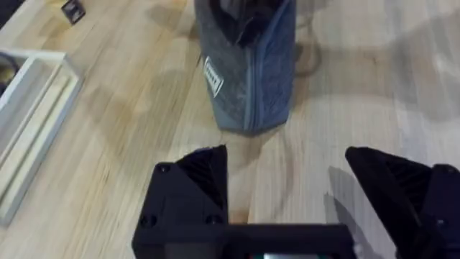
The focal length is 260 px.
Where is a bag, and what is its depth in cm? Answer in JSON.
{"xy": [251, 69], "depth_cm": 21.6}
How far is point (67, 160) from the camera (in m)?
0.277
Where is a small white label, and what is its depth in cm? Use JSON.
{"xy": [213, 76], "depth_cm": 25.5}
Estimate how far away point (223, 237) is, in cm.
10.4
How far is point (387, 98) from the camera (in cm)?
28.3
